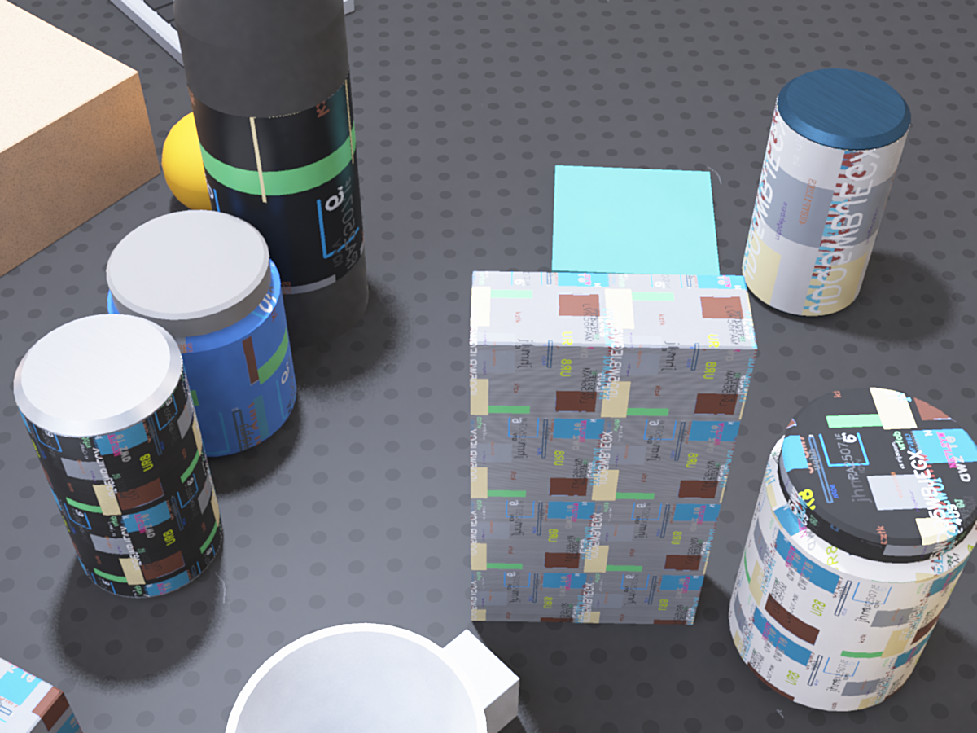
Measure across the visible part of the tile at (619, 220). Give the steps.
True size ≈ 9.4 cm
Endpoints: (554, 219), (714, 223)
Apparent size = √((714 − 554)² + (223 − 219)²) = 160 px
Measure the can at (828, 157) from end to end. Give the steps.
True size ≈ 13.2 cm
Endpoints: (782, 312), (855, 71)
Apparent size = √((855 − 782)² + (312 − 71)²) = 252 px
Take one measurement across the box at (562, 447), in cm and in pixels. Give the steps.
True size ≈ 9.8 cm
Endpoints: (471, 446), (733, 450)
Apparent size = √((733 − 471)² + (450 − 446)²) = 262 px
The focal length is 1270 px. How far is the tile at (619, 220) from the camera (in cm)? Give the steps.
Depth = focal length × true size / apparent size = 1270 × 9.4 / 160 = 74.6 cm
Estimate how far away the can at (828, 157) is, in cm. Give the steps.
Depth = focal length × true size / apparent size = 1270 × 13.2 / 252 = 66.5 cm
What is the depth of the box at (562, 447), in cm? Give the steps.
Depth = focal length × true size / apparent size = 1270 × 9.8 / 262 = 47.5 cm
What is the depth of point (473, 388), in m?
0.46
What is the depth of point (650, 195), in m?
0.77
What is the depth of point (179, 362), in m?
0.51
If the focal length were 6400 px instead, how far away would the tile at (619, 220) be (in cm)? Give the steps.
Depth = focal length × true size / apparent size = 6400 × 9.4 / 160 = 376.0 cm
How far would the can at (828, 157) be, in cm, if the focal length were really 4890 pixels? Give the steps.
Depth = focal length × true size / apparent size = 4890 × 13.2 / 252 = 256.1 cm
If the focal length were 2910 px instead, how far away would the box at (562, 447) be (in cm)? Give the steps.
Depth = focal length × true size / apparent size = 2910 × 9.8 / 262 = 108.8 cm
